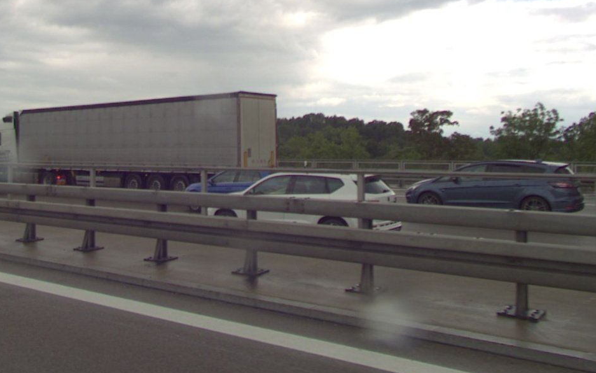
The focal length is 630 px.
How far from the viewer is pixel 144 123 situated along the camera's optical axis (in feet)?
83.0

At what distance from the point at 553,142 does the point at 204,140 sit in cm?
5423

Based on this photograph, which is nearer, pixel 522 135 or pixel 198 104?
pixel 198 104

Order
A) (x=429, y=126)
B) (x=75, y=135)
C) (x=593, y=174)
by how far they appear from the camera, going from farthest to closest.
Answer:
(x=429, y=126) > (x=75, y=135) > (x=593, y=174)

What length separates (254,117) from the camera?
2300 centimetres

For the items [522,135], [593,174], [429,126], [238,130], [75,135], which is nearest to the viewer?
[593,174]

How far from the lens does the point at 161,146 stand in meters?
24.8

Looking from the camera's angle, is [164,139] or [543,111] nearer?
[164,139]

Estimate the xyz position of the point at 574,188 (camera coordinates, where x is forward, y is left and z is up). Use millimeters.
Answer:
(18434, -7145, 5)

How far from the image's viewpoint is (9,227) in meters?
10.3

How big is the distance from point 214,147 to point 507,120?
178ft

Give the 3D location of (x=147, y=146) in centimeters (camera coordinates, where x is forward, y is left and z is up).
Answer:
(2515, 607, 155)

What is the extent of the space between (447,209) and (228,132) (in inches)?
703

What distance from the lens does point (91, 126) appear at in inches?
1059

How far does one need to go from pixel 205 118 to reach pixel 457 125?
1337 inches

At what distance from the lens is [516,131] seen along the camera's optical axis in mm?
70776

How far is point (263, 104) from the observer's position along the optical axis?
77.7 feet

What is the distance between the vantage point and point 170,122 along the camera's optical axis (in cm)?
2447

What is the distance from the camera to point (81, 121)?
89.6ft

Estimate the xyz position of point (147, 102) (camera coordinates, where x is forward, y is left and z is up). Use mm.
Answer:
(24828, 6041, 3263)

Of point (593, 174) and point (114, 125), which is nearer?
point (593, 174)

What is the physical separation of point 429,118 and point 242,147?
3146 cm

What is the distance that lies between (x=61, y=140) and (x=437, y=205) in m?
25.3
